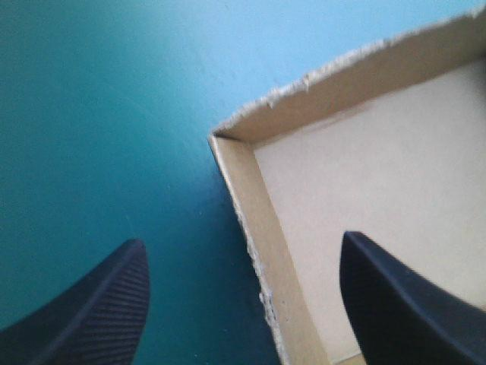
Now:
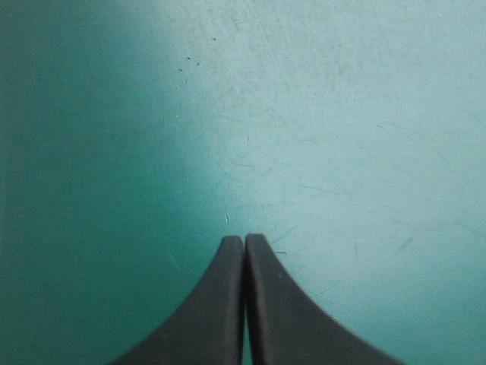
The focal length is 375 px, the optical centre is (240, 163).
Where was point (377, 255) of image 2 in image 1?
out of view
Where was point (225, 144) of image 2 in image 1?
out of view
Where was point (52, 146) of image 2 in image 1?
out of view
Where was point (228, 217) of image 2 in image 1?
out of view
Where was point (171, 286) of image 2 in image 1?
out of view
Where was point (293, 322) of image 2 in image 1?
on the gripper
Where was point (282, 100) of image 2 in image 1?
out of view
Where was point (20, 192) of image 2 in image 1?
out of view
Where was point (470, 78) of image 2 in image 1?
out of view
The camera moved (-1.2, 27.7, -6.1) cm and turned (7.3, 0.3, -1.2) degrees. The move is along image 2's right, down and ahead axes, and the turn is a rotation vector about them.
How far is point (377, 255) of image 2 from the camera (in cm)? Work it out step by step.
Match in image 1: out of view, so can't triangulate
Estimated depth ≈ 29.9 cm
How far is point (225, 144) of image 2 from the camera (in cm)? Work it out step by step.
Match in image 1: out of view, so can't triangulate
Estimated depth ≈ 31.6 cm
